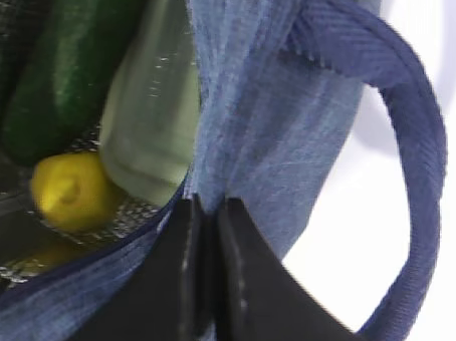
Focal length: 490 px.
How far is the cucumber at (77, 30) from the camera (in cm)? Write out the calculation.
Physical span ≈ 3.3 cm
Edges: (48, 20), (127, 48)
Apparent span = sqrt((127 - 48)^2 + (48 - 20)^2) = 84 px
Depth = focal length * physical span / apparent span = 490 * 3.3 / 84 = 19.2 cm
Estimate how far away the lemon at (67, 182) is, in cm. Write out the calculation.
Physical span ≈ 4.0 cm
Edges: (50, 157), (99, 229)
Apparent span = sqrt((99 - 50)^2 + (229 - 157)^2) = 87 px
Depth = focal length * physical span / apparent span = 490 * 4.0 / 87 = 22.5 cm
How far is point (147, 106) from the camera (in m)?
0.211
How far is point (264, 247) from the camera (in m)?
0.093
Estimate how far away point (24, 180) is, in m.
0.232
